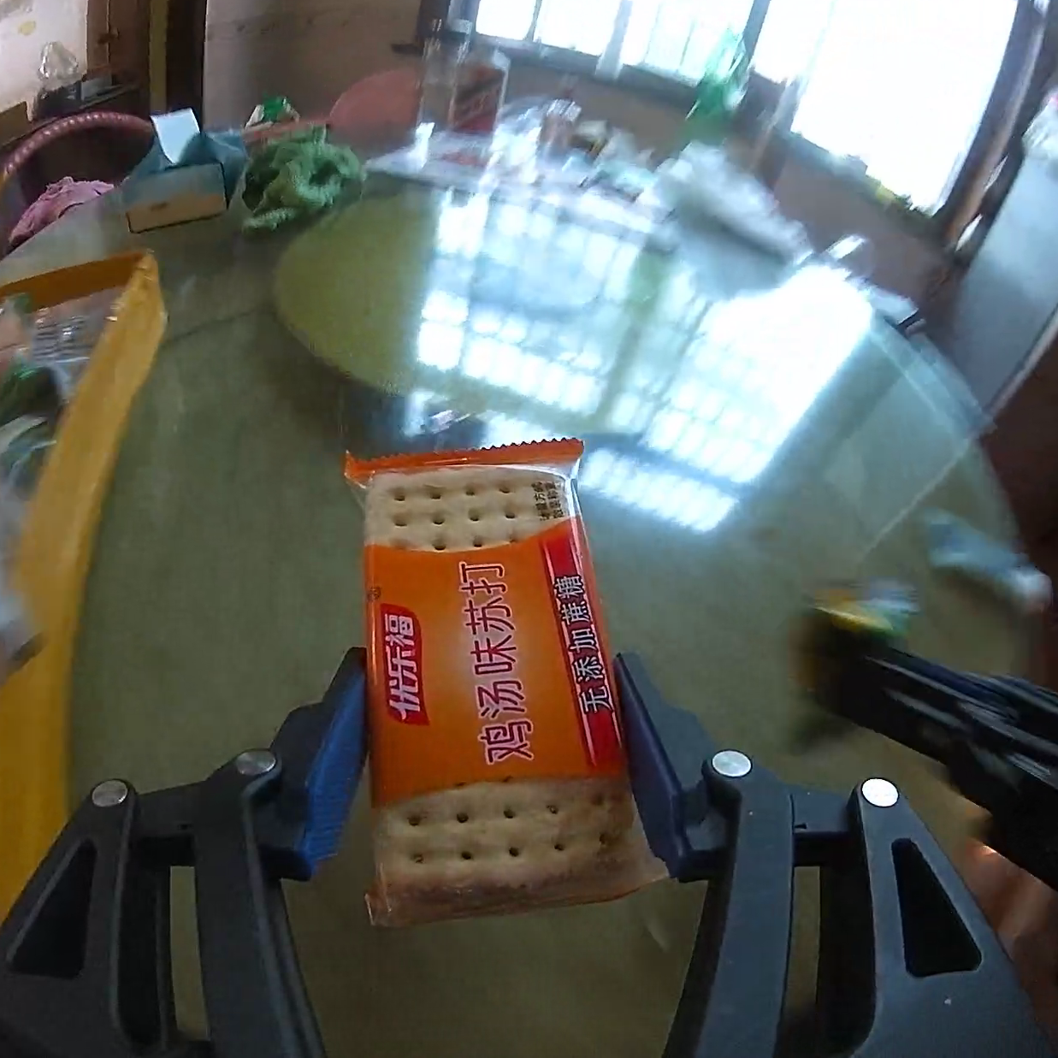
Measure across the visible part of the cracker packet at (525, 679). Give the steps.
Real size ≈ 5.4 cm
Edge pixels: (369, 691), (612, 673)
Size in pixels = √((612 - 369)² + (691 - 673)²) = 244 px
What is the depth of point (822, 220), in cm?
115.5
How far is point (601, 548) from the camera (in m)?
0.24
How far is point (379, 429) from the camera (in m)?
0.25
